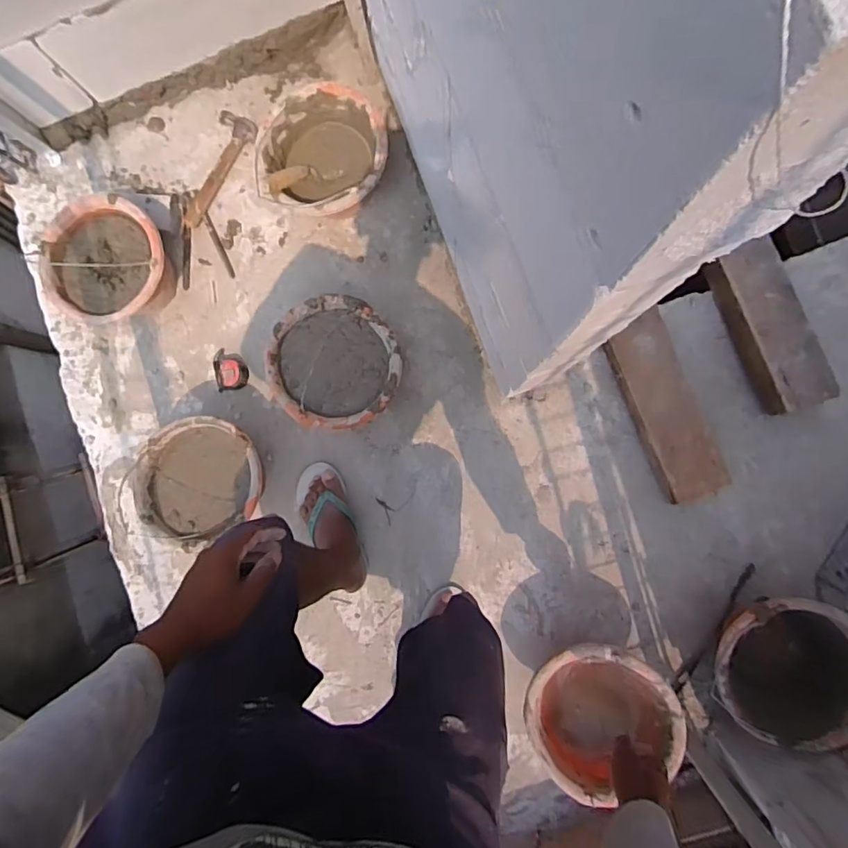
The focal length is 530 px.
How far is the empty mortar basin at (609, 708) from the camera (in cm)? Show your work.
Opposite edges: (604, 644), (604, 809)
True size parallel to the image plane ≈ 29.9 cm
Apparent size = 809 - 644 = 165 px
Distance from the camera = focal length × true size / apparent size = 530 × 29.9 / 165 = 96.0 cm
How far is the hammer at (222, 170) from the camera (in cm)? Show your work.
Opposite edges: (234, 114), (190, 230)
True size parallel to the image plane ≈ 28.0 cm
Apparent size = √((234 - 190)² + (230 - 114)²) = 124 px
Distance from the camera = focal length × true size / apparent size = 530 × 28.0 / 124 = 119.7 cm
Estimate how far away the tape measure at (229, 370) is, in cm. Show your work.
Opposite edges: (223, 349), (223, 391)
True size parallel to the image plane ≈ 9.6 cm
Apparent size = 391 - 349 = 42 px
Distance from the camera = focal length × true size / apparent size = 530 × 9.6 / 42 = 121.1 cm
